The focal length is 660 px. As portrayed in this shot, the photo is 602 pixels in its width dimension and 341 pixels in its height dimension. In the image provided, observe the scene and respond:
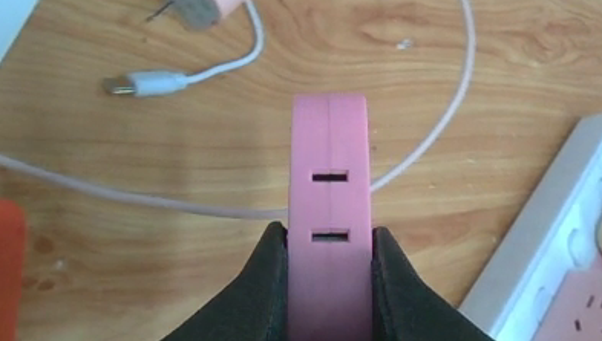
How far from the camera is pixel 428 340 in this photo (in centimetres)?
8.4

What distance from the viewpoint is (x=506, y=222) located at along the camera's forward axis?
13.02 inches

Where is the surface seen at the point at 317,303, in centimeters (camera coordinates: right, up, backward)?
(0.3, -2.5, -12.4)

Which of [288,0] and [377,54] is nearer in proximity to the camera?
[288,0]

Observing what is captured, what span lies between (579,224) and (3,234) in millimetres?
265

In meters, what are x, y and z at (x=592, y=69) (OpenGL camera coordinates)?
(0.185, 0.064, -0.409)

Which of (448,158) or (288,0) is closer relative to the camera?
(288,0)

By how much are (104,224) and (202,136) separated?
0.04 m

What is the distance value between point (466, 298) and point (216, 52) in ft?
0.51

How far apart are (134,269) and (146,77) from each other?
0.06 metres

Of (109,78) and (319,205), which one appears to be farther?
(109,78)

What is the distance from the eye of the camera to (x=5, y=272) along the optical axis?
14.1 cm

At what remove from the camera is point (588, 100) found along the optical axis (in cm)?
39.9

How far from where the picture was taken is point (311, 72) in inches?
10.42

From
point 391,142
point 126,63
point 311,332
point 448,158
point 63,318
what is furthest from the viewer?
point 448,158

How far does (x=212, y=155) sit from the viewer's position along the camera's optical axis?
232 mm

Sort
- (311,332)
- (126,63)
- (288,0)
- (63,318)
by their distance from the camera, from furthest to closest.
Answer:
(288,0) > (126,63) > (63,318) > (311,332)

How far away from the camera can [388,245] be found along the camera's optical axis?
0.428 feet

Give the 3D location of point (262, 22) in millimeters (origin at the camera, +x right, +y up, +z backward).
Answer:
(-14, 57, -252)

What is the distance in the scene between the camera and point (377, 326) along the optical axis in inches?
4.13

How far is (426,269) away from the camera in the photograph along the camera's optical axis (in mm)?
291

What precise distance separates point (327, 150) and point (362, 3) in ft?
0.55

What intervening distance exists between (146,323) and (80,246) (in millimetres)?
32
